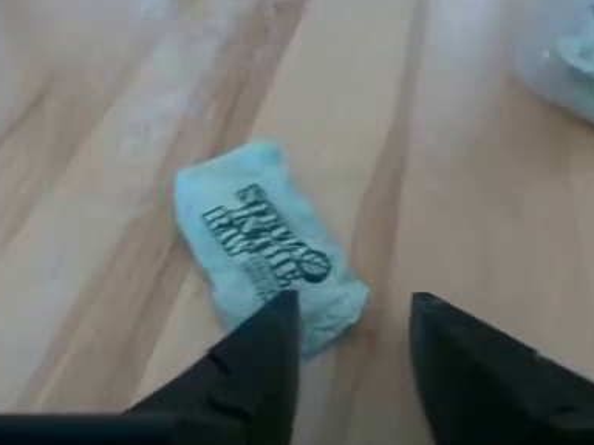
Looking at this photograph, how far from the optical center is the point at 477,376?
72 mm

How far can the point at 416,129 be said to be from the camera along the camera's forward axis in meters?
0.145

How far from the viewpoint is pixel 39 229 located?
124 millimetres

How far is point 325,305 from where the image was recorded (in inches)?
4.16

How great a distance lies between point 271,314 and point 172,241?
42 millimetres

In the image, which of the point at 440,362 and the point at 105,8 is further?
the point at 105,8

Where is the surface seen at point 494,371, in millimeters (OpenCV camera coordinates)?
(27, 21, 68)

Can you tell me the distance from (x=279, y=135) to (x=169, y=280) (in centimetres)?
5.3

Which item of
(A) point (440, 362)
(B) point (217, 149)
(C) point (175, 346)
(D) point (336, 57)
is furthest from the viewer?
(D) point (336, 57)

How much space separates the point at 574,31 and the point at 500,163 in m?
0.057

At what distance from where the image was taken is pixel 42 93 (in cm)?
15.2

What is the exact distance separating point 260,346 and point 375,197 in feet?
0.210

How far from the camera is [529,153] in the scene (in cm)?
13.9

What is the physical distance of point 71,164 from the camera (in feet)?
0.448

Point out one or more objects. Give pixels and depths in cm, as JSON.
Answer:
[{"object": "pale green sweetener packet", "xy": [268, 240], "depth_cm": 11.5}]

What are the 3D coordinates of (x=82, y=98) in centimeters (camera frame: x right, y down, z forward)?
(-6.5, -3.8, 15.1)

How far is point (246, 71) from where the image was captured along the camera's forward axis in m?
0.160

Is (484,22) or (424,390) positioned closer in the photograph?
(424,390)
